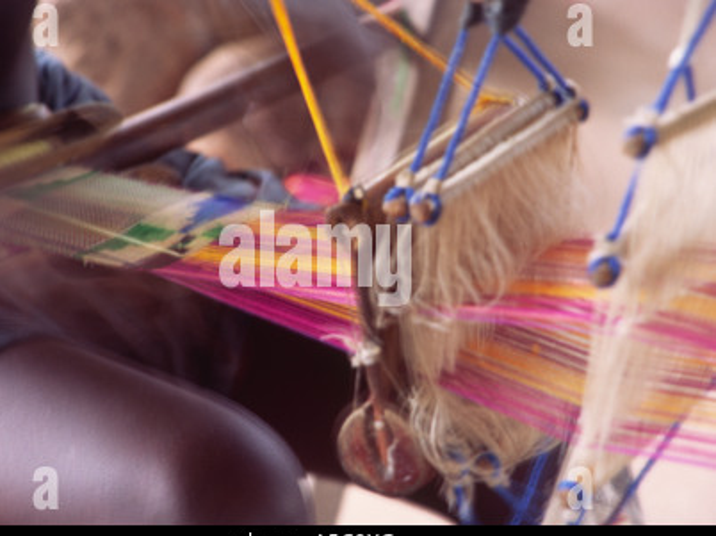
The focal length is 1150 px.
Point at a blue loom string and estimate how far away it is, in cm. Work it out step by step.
Pixel: (440, 98)
Edge pixels: (414, 171), (465, 27)
Apparent size = sqrt((465 - 414)**2 + (171 - 27)**2) = 153 px
True size ~ 12.0 cm
Distance = focal length * true size / apparent size = 1150 * 12.0 / 153 = 90.2 cm
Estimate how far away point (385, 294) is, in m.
0.96
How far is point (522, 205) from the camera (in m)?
0.98
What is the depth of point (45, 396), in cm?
108.3
